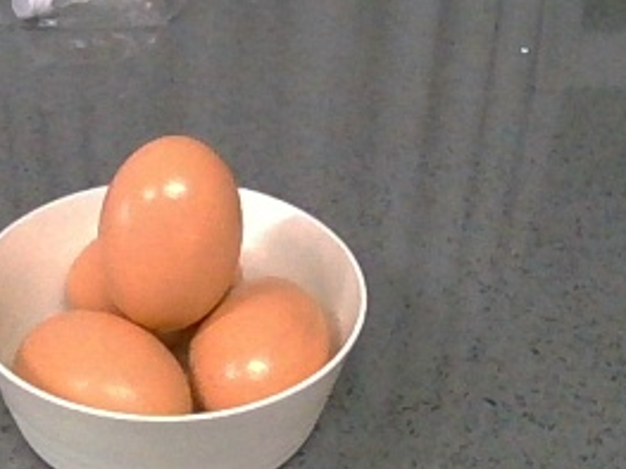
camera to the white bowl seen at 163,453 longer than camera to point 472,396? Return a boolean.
False
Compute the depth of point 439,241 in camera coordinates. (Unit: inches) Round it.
About 16in
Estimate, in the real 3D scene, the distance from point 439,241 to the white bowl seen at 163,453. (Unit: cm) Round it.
About 19cm
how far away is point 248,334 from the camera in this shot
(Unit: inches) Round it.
About 11in
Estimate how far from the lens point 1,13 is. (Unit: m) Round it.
About 0.58m
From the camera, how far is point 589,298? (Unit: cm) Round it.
About 38cm
